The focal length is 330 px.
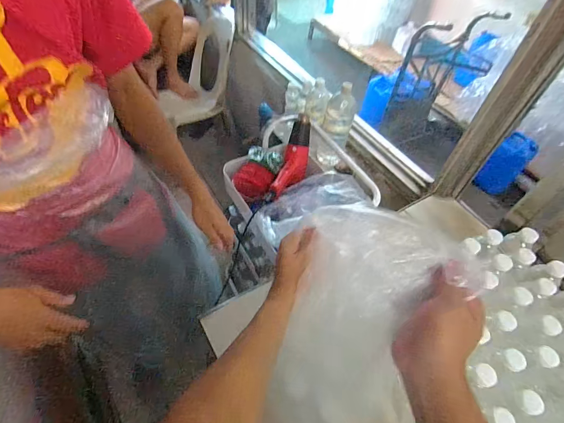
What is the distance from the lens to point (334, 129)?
3.485 feet

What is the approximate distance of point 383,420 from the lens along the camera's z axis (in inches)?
22.71

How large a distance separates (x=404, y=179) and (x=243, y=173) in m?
0.546

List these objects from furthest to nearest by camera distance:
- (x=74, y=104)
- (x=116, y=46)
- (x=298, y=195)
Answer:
(x=298, y=195), (x=116, y=46), (x=74, y=104)

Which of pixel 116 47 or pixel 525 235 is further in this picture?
pixel 525 235

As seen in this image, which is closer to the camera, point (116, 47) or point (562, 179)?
point (116, 47)

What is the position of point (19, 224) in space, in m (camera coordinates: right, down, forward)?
(-0.388, 0.020, 0.482)

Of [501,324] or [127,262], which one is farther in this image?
[127,262]

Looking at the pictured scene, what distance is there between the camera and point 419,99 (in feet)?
7.955

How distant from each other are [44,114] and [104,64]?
13.6cm

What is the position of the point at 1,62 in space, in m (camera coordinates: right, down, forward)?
(-0.314, -0.167, 0.365)

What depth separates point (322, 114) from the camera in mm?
1101

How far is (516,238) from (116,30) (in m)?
0.868

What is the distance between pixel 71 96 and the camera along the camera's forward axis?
44.6 centimetres

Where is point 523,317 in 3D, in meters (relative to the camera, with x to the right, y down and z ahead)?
(0.446, 0.197, 0.604)

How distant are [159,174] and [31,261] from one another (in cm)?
26.6

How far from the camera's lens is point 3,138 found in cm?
40.9

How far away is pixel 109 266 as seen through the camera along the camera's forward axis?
2.081 ft

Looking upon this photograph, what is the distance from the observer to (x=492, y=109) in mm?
757

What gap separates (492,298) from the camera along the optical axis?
63.7 cm

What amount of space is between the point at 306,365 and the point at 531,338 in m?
0.432

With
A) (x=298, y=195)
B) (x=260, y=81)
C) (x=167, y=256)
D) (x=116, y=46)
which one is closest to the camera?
(x=116, y=46)

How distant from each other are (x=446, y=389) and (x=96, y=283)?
598mm
